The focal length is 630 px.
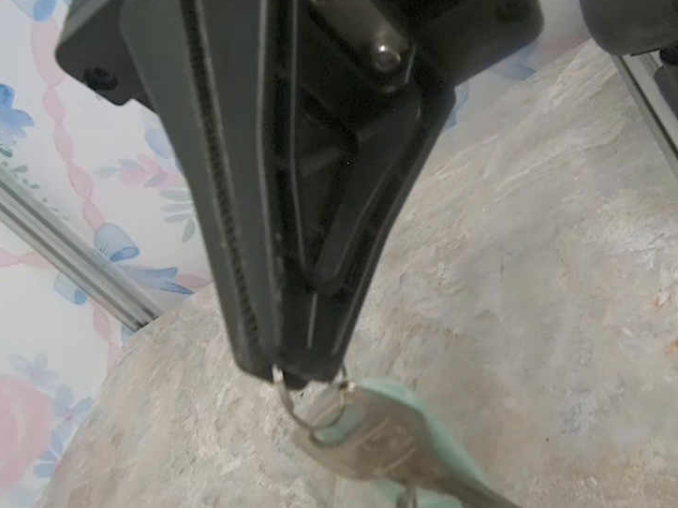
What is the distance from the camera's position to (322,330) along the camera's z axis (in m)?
0.108

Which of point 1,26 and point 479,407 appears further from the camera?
point 1,26

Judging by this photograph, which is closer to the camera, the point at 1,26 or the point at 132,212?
the point at 1,26

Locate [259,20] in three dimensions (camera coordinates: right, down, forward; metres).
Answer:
(-0.013, -0.038, 0.107)

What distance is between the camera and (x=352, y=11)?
128mm

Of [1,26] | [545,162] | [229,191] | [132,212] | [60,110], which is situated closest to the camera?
[229,191]

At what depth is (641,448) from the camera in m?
0.286

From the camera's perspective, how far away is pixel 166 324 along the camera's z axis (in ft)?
2.712

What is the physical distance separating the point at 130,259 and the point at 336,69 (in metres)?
0.829

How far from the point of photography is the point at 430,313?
459 millimetres

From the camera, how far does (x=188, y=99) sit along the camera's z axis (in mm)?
115

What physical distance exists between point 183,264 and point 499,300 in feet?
1.895

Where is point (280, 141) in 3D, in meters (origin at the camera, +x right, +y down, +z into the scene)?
(-0.010, -0.019, 0.110)

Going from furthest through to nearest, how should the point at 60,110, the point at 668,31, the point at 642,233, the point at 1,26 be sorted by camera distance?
1. the point at 60,110
2. the point at 1,26
3. the point at 642,233
4. the point at 668,31

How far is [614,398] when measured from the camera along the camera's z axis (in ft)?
1.022

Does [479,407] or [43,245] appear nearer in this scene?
[479,407]

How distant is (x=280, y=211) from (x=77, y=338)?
84.1 centimetres

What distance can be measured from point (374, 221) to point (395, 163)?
0.046 feet

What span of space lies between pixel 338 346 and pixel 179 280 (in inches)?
32.99

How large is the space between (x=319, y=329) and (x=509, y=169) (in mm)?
435

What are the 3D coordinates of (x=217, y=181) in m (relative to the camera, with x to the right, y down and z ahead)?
(-0.020, -0.012, 0.110)

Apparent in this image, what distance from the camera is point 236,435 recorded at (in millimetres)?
542

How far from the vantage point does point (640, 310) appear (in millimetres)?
333
